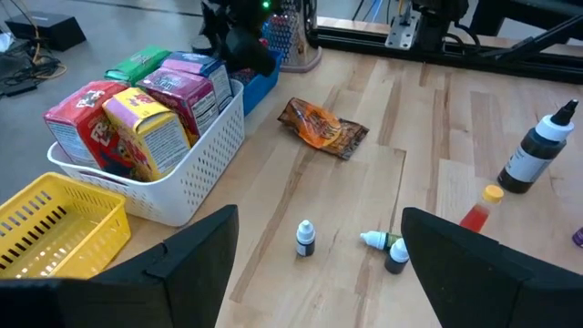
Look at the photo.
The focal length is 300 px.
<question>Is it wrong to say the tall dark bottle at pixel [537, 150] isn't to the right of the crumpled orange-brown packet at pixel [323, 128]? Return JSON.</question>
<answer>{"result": "yes"}</answer>
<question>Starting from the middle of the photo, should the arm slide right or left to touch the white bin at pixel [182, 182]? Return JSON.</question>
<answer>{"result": "left"}</answer>
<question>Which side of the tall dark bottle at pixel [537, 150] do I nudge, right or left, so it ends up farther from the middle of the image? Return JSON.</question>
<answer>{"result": "left"}</answer>
